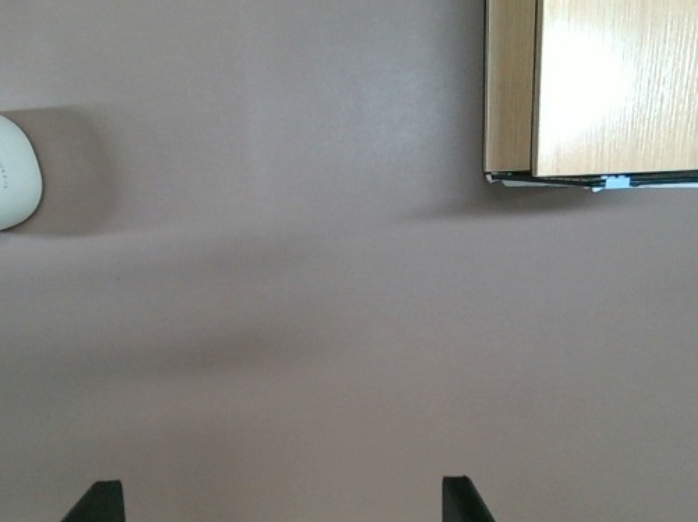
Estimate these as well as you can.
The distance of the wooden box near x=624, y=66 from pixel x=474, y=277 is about 10 inches.
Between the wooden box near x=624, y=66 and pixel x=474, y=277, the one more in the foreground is the wooden box near x=624, y=66.
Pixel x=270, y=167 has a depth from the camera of 23 inches.
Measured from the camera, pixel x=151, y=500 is 26 inches away.
